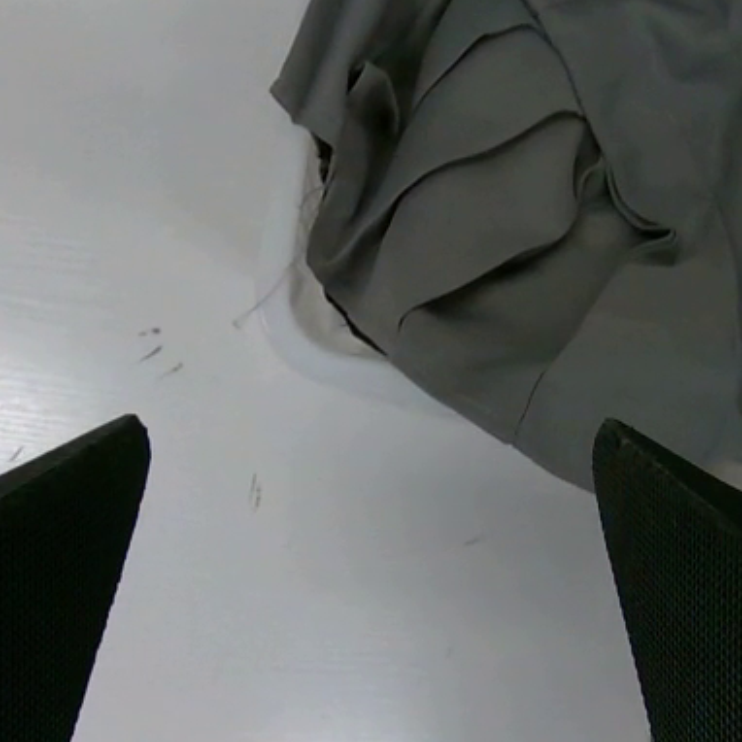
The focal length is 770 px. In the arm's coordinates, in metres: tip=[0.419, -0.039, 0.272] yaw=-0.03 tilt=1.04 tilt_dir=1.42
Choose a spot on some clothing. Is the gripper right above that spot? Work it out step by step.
Clothing: pixel (614, 168)
Spot straight below the gripper: (290, 446)
Offset right in the picture ≈ 0.155 m
Offset up in the picture ≈ 0.139 m
Picture right, in the arm's axes = (cos(yaw), sin(yaw)) = (cos(-0.03), sin(-0.03)) = (1.000, -0.030)
Picture up, in the arm's axes = (-sin(yaw), cos(yaw)) = (0.030, 1.000)
Move = offset right · picture right + offset up · picture up = 0.155 · (1.000, -0.030) + 0.139 · (0.030, 1.000) = (0.159, 0.134) m
Goal = tip + move = (0.419, -0.039) + (0.159, 0.134) = (0.578, 0.095) m
Length of the move = √(0.159² + 0.134²) = 0.208 m
Lined up (within 0.02 m)? 0.208 ≥ 0.02, so no
